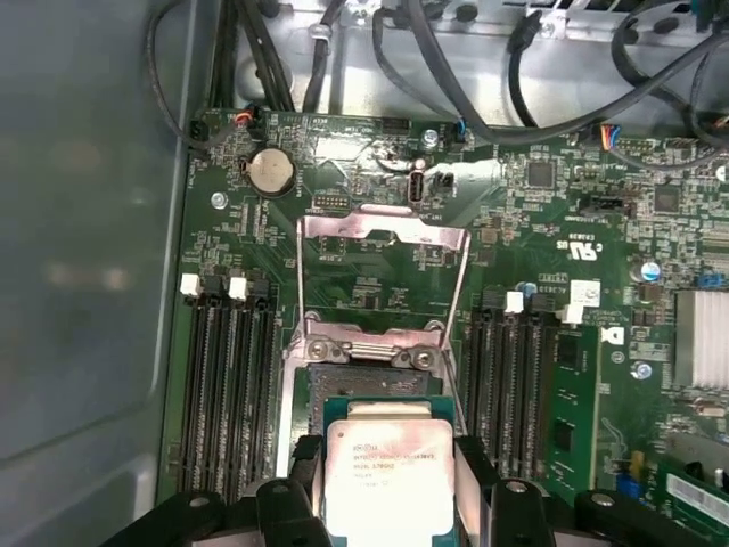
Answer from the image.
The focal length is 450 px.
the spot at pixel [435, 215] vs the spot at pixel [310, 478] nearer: spot at pixel [310, 478]
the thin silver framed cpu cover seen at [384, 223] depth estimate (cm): 20.2
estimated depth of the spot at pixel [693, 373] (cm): 18.7
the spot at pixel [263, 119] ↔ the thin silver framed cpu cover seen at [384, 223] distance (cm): 7.2
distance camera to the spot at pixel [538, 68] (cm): 22.4
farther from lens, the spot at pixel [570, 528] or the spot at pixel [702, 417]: spot at pixel [702, 417]
